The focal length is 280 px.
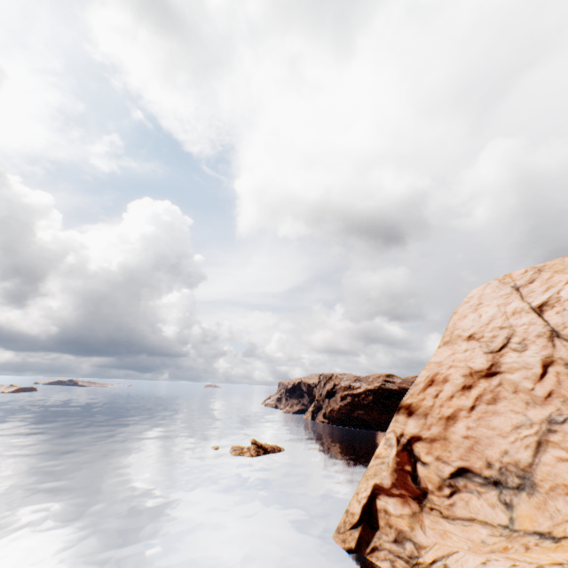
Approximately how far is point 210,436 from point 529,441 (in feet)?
193

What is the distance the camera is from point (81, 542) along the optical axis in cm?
2303

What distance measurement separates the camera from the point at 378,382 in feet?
257

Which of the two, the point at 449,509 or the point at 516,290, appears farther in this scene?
the point at 516,290

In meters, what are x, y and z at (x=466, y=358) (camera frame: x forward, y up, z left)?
(33.34, -8.80, -21.41)

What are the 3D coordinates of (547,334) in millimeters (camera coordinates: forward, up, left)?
(28156, -4971, -26089)

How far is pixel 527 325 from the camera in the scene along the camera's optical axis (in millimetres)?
30141

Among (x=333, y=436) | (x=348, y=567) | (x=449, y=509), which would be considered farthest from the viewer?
(x=333, y=436)

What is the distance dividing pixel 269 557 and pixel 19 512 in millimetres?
24817

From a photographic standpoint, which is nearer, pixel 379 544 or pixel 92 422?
pixel 379 544

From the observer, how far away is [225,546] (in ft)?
76.9

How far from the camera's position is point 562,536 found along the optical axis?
19031 millimetres

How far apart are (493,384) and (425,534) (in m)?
15.7

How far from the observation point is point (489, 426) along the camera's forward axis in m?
27.4

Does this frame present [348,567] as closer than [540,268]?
Yes

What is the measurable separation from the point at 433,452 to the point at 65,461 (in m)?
51.2

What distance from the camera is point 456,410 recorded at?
30.6m

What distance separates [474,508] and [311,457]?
30.5 metres

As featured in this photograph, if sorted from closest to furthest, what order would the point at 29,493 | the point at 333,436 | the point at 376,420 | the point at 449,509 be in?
the point at 449,509 < the point at 29,493 < the point at 333,436 < the point at 376,420

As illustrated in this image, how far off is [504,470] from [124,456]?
51.3 metres

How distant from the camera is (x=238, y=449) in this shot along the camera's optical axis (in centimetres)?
5125

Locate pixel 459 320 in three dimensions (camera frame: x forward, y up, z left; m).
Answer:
(37.38, -4.85, -23.07)

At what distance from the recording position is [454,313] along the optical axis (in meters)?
38.6
